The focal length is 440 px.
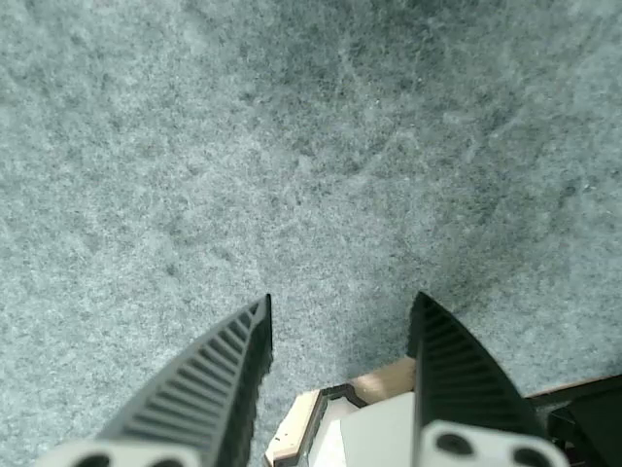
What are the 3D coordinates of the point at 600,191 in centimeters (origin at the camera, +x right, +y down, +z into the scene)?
(12.5, -1.9, 19.0)

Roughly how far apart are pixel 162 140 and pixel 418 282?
12.7 cm

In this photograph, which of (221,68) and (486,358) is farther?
(221,68)

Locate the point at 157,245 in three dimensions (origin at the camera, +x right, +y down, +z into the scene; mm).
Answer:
(-64, 4, 186)

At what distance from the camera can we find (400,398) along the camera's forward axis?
0.22 m

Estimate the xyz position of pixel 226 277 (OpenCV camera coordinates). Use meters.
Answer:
(-0.037, 0.019, 0.195)

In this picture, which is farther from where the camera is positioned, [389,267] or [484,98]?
[389,267]

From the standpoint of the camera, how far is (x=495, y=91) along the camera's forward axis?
0.545ft

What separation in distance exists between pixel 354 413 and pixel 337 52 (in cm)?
17.3

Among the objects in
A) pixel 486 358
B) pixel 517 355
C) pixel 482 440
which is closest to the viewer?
pixel 482 440

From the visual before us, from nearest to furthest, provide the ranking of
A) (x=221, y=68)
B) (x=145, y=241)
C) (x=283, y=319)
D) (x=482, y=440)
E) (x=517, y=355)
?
1. (x=482, y=440)
2. (x=221, y=68)
3. (x=145, y=241)
4. (x=283, y=319)
5. (x=517, y=355)

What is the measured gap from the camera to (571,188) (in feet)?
0.62

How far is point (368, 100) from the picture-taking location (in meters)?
0.16

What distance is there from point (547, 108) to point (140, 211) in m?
0.17

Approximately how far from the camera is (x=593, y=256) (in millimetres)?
205

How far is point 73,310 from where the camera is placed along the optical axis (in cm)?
19.9

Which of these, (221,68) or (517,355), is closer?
(221,68)

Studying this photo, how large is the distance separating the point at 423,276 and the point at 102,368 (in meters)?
0.16

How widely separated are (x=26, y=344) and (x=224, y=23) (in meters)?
0.17

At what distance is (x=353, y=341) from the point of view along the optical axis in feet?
0.71

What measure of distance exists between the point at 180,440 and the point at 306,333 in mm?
135

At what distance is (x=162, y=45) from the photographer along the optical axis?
0.15 meters

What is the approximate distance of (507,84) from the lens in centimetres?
16.5
